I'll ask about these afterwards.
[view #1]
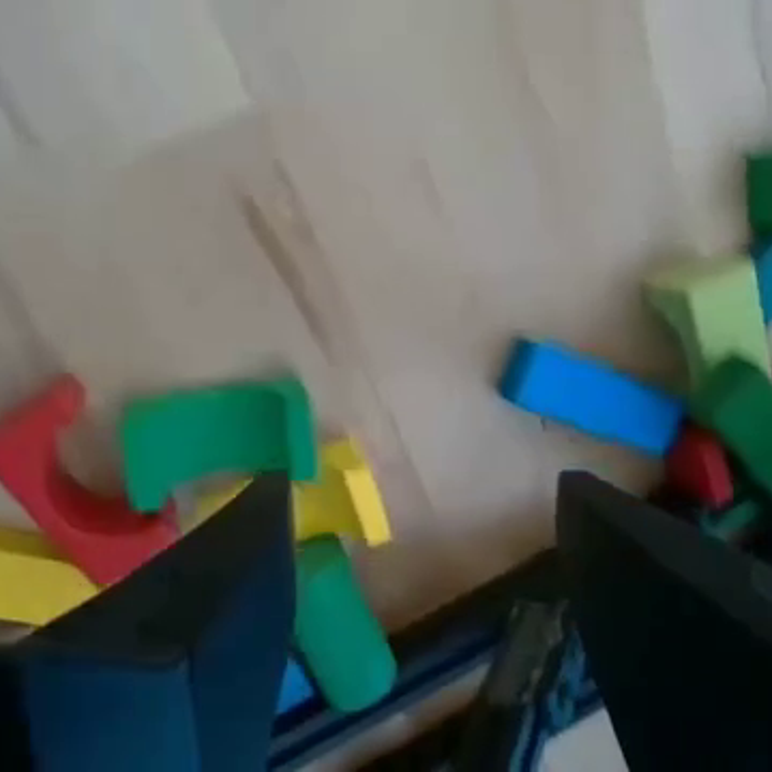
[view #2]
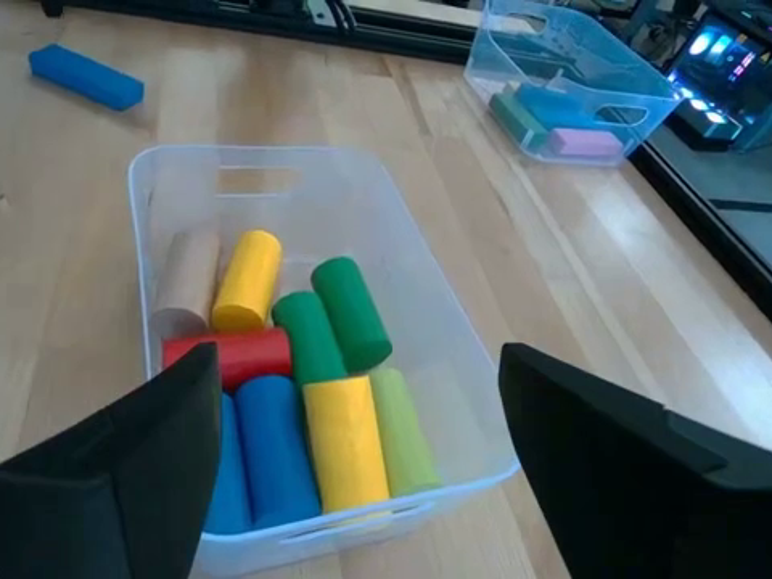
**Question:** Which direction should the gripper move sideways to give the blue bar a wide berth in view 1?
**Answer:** Left

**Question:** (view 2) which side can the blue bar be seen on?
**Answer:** Left

